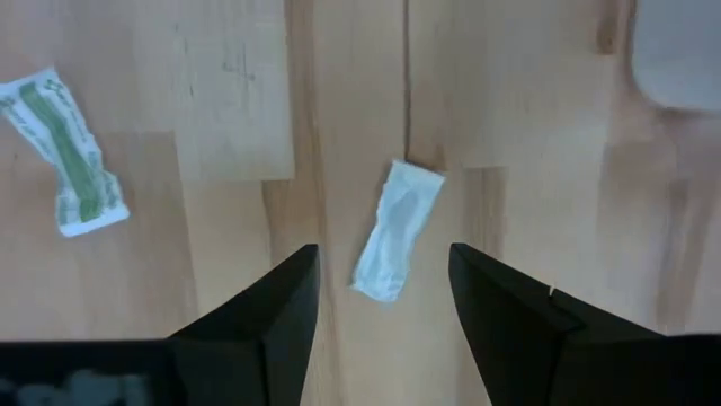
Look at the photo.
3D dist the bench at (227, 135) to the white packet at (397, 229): 3 inches
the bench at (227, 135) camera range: 5 inches
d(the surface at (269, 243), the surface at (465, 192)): 3 inches
